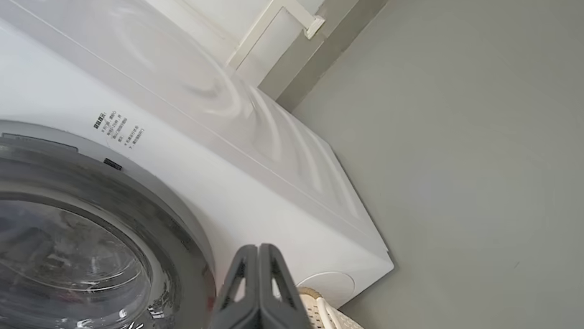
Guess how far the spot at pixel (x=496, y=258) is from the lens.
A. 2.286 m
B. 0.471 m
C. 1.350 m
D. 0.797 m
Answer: B
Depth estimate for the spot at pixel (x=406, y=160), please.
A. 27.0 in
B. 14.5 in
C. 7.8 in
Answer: A
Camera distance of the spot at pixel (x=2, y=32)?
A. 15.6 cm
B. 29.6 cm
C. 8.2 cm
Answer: B
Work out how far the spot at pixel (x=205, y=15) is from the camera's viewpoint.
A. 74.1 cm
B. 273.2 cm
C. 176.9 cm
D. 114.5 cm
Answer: D
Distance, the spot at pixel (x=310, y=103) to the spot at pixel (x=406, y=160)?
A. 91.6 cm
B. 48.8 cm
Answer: B
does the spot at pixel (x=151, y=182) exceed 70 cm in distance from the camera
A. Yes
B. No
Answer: B
